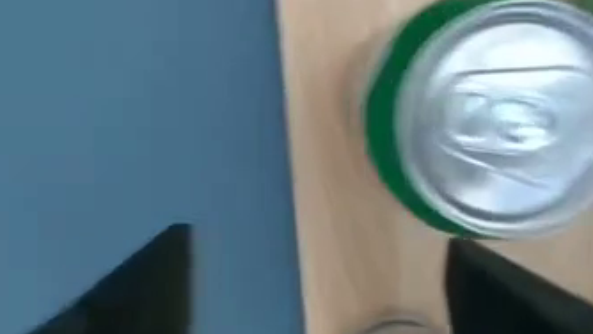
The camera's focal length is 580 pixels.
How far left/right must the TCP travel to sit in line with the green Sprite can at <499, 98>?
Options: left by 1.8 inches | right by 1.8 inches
right by 1.8 inches

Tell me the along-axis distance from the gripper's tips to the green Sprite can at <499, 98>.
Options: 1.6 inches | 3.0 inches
1.6 inches

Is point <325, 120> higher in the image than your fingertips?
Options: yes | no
yes

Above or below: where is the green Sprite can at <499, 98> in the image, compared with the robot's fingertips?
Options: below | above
above

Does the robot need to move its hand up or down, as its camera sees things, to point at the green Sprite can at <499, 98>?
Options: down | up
up

